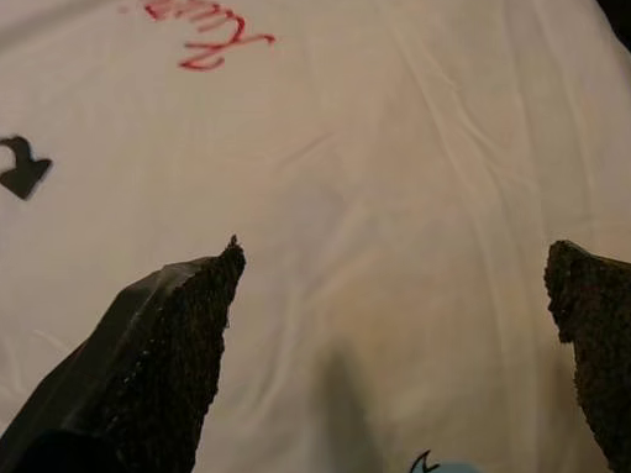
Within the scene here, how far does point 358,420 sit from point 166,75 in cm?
19.3

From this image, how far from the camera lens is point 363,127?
0.659 feet

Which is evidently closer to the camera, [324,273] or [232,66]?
[324,273]

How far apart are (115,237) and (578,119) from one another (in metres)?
0.18

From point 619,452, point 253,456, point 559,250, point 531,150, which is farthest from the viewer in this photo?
point 531,150

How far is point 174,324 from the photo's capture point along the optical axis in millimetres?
77

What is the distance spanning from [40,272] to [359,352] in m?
0.12

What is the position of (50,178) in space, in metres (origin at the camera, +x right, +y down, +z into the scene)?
(-0.111, -0.024, 0.215)

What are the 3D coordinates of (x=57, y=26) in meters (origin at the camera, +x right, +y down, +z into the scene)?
(-0.163, -0.132, 0.321)

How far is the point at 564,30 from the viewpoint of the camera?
221 millimetres

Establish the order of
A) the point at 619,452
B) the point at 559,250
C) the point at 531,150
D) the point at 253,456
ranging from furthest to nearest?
the point at 531,150 > the point at 253,456 > the point at 559,250 > the point at 619,452

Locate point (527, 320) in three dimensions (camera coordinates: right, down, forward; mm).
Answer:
(66, 26, 154)

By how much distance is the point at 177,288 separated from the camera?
0.08 metres

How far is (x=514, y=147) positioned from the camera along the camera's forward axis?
7.23 inches

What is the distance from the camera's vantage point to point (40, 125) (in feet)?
0.80

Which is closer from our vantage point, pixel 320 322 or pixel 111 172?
pixel 320 322

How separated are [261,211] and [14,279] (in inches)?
3.60

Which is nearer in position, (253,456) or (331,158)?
(253,456)

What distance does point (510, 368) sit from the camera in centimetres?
15.0

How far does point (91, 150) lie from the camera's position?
0.22m

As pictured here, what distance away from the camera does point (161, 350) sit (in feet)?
0.24

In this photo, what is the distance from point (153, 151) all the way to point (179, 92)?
4.2 centimetres
